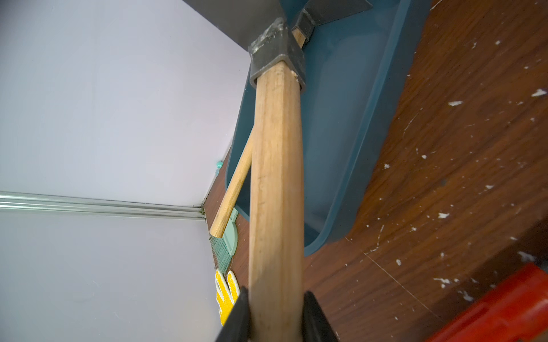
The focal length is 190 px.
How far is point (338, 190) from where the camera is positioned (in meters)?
0.17

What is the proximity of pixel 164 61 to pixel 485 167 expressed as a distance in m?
0.50

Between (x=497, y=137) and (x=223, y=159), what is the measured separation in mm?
569

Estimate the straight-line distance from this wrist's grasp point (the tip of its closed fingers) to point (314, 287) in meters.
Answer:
0.18

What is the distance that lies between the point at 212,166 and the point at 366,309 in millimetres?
538

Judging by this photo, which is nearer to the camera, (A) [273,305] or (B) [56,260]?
(A) [273,305]

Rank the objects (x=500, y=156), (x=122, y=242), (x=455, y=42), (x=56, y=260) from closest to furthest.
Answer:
(x=500, y=156)
(x=455, y=42)
(x=56, y=260)
(x=122, y=242)

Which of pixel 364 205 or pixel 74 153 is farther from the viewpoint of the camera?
pixel 74 153

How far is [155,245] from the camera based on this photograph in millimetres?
542

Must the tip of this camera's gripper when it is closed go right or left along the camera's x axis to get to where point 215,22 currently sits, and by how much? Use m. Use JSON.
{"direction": "left", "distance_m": 0.035}

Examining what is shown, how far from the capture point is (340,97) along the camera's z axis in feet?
0.85

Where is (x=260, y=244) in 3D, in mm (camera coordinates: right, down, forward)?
(-6, 23, 79)

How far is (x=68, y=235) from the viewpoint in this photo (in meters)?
0.45

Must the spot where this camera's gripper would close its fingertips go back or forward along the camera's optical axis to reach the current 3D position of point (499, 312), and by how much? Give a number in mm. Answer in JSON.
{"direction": "forward", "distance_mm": 24}

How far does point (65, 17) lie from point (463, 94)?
538 millimetres

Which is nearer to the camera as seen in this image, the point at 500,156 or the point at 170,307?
the point at 500,156

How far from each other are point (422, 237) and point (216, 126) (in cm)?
49.5

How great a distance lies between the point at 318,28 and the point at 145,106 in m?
0.38

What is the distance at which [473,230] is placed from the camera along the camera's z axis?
14.7 centimetres

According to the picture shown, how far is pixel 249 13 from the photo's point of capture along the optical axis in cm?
11.3

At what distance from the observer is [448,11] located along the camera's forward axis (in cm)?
18.1

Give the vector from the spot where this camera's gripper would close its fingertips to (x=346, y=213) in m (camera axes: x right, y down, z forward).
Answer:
(0.070, -0.026, 0.091)

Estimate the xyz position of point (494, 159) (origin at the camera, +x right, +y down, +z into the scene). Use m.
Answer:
(0.166, -0.020, 0.144)

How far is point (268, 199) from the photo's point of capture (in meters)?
0.09

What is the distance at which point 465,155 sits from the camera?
0.515 feet

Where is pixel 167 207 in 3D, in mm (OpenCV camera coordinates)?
(-350, 66, 631)

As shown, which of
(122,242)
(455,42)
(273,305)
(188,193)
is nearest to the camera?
(273,305)
